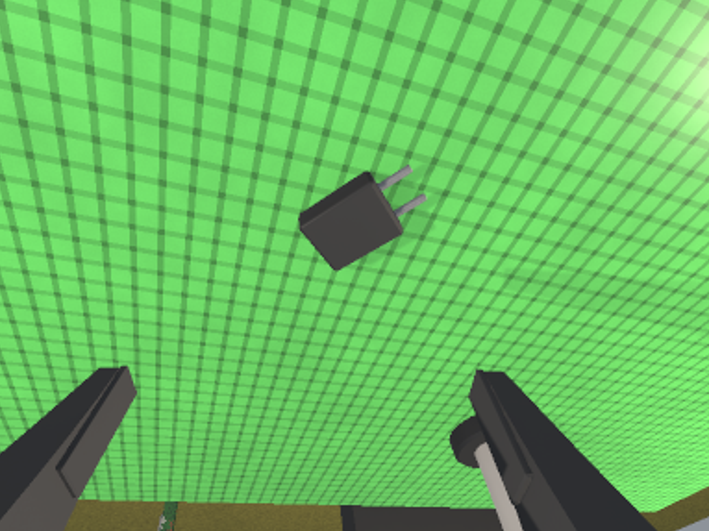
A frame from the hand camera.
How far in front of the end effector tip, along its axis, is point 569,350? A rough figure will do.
~0.17 m
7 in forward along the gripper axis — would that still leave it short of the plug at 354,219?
no
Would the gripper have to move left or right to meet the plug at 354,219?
right
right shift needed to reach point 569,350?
yes
